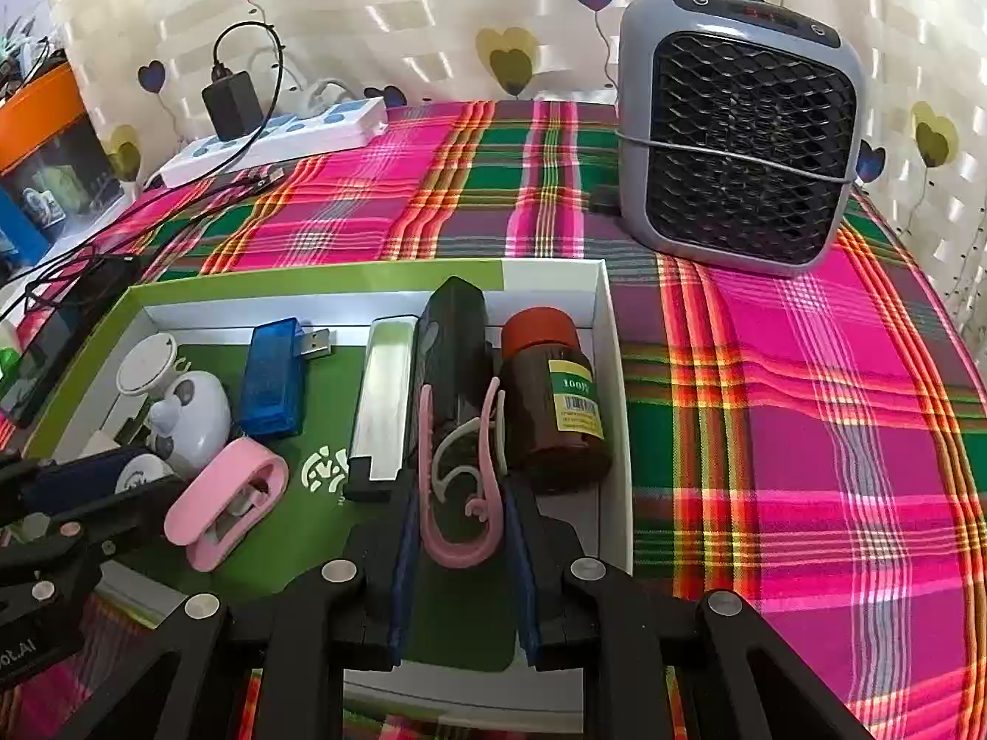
Sweeping upward from the bottom border of the picture, would the grey fan heater be reached after the red cap located at x=535, y=326?
A) yes
B) no
-> A) yes
In which direction, left or right, would the pink clip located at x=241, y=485 travel across the frame if it were brought toward the middle?
A) right
B) left
-> A) right
For a vector drawn from the pink clip to the brown bottle located at x=556, y=442 in image coordinates, does its horizontal component point right or left?
A) left
B) right
-> B) right
With a barrier placed midway between the brown bottle located at x=556, y=442 and the grey fan heater, which side of it in the image, right or left, would the arm reach to grab the grey fan heater?
A) left
B) right
-> B) right
If you tore the picture into two strips with a vertical tear separating the grey fan heater from the red cap located at x=535, y=326, which strip would the grey fan heater be on, the right or left strip?
A) left
B) right
-> B) right
